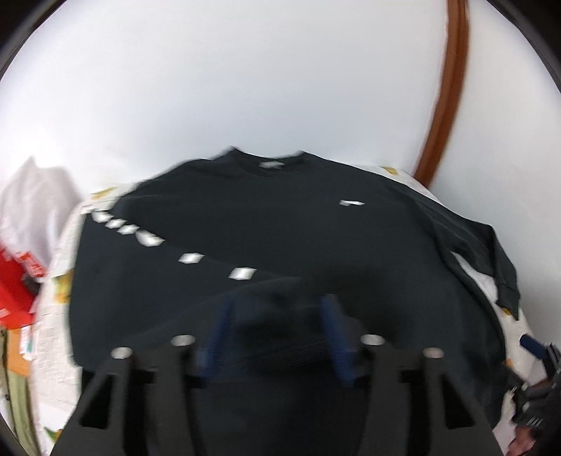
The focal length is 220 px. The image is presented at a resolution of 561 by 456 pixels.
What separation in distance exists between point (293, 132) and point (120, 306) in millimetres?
437

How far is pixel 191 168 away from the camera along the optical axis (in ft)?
1.116

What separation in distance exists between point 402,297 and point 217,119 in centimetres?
41.7

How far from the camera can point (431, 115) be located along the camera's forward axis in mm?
451

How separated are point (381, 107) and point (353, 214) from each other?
13.71 inches

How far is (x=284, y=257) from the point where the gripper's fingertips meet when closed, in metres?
0.105

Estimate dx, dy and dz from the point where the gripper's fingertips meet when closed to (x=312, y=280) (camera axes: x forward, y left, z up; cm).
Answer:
(8.4, -3.6, -0.4)

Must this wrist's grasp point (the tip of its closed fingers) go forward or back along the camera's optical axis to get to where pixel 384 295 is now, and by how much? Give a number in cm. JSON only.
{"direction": "forward", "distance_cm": 7.4}

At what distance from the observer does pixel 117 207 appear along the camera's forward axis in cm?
25.1

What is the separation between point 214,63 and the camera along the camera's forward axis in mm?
274

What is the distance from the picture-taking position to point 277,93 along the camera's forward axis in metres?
0.351

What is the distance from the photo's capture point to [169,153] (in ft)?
1.207

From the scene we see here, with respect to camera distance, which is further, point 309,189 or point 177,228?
point 309,189

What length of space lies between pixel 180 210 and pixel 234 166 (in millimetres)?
149

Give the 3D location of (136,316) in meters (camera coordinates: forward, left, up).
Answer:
(0.157, 0.128, -0.067)

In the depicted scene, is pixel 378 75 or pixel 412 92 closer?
pixel 378 75

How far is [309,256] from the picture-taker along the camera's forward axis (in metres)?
0.237

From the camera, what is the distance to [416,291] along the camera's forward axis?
207mm

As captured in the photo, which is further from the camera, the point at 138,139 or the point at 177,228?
the point at 138,139

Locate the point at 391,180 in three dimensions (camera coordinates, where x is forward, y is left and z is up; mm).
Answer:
(408, -245, 133)

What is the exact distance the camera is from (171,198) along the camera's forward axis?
27.3 centimetres

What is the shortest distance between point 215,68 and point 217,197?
24.9cm

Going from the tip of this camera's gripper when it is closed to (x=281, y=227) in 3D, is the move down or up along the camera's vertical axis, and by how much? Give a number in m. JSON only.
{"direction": "up", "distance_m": 0.053}

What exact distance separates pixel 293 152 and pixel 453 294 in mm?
413

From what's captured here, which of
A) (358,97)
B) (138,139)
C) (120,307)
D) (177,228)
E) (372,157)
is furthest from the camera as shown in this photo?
(372,157)

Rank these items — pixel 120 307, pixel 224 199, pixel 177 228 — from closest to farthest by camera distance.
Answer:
1. pixel 120 307
2. pixel 177 228
3. pixel 224 199

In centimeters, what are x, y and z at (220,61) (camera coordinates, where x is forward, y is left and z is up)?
(27.3, 10.2, 32.2)
